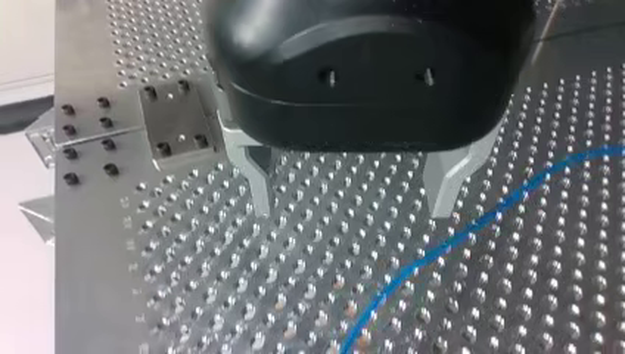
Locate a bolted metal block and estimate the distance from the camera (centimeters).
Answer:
(173, 126), 38.4 centimeters

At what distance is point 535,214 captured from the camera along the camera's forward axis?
33.0 cm

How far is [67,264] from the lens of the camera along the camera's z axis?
29.9 cm

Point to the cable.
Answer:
(472, 229)

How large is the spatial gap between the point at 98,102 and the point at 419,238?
0.30 meters

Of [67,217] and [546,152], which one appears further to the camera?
[546,152]

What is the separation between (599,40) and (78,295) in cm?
55.3

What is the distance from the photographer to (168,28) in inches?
19.51

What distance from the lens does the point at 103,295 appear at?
0.932 feet

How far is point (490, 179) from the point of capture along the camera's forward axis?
35.3cm

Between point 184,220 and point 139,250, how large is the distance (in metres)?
0.04

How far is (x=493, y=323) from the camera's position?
0.899 feet

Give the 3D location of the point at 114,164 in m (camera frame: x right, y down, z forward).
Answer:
(-0.159, -0.021, 0.353)

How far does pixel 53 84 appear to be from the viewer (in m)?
0.47

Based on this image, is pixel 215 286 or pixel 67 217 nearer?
pixel 215 286

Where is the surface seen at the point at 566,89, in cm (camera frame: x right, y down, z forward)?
(23.9, -9.8, 43.1)

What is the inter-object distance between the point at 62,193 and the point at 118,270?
0.296 feet

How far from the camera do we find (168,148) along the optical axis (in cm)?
36.2

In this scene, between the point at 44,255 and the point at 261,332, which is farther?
the point at 44,255
